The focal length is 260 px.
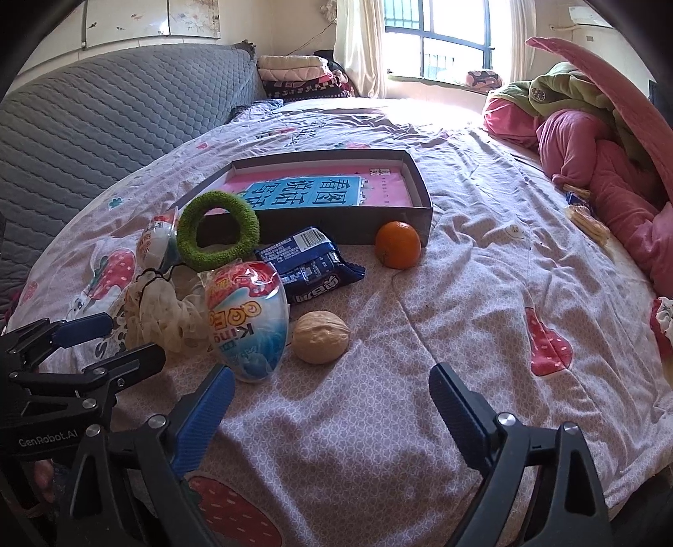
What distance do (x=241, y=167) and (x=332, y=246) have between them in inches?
13.25

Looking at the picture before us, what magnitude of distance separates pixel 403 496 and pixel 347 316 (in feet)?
0.389

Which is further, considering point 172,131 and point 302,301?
point 172,131

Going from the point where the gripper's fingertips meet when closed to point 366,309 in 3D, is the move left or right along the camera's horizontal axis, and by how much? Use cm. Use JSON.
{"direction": "right", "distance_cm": 2.1}

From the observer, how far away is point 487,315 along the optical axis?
15.4 cm

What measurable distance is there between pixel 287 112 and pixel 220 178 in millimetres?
712

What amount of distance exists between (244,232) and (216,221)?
0.154 ft

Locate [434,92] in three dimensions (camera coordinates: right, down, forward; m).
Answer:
(1.075, -2.164, 1.986)

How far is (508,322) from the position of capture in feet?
0.471

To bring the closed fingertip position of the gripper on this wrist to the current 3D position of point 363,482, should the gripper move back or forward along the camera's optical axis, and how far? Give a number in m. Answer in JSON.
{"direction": "back", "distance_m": 0.028}

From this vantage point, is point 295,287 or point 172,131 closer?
point 295,287

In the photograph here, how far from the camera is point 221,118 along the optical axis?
3.389 feet

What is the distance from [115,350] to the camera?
0.519ft

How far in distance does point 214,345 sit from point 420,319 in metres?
0.130

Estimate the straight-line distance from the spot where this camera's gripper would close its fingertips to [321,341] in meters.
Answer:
0.017

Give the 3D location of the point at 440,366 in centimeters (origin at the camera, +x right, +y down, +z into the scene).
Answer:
(4.4, 3.0, 9.8)

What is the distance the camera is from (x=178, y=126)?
0.777m

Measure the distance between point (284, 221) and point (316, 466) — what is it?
0.192m

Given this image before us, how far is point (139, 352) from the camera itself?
11.0 cm

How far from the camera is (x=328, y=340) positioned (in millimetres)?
141

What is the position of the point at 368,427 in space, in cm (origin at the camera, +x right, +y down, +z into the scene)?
(1.8, 6.9, 12.1)

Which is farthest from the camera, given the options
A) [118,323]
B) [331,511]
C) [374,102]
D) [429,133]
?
[374,102]

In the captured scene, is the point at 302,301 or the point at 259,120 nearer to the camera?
the point at 302,301

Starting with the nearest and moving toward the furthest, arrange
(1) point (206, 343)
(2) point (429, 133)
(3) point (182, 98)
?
1. (1) point (206, 343)
2. (2) point (429, 133)
3. (3) point (182, 98)

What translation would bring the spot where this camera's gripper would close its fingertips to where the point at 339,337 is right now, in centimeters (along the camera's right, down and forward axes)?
(0.2, -1.2, 1.5)

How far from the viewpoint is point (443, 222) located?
0.247 meters

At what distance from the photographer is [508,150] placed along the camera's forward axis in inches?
20.70
